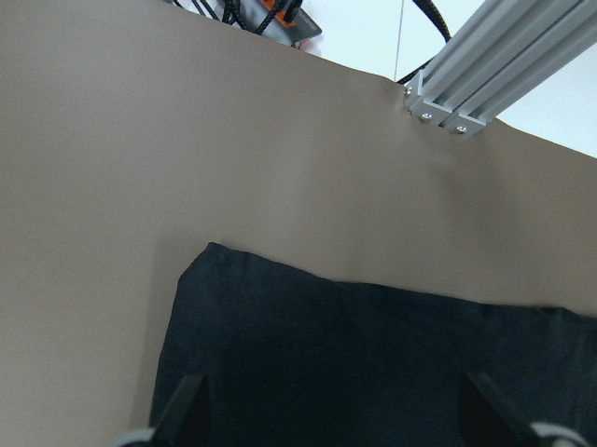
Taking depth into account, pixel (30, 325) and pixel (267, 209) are 6 in apart.
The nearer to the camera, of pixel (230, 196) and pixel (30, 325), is pixel (30, 325).
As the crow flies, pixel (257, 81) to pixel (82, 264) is 7 in.
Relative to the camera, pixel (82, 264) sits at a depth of 10 in.
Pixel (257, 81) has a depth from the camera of 13 in.
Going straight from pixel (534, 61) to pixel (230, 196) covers 9 in.
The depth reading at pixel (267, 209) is 12 in.
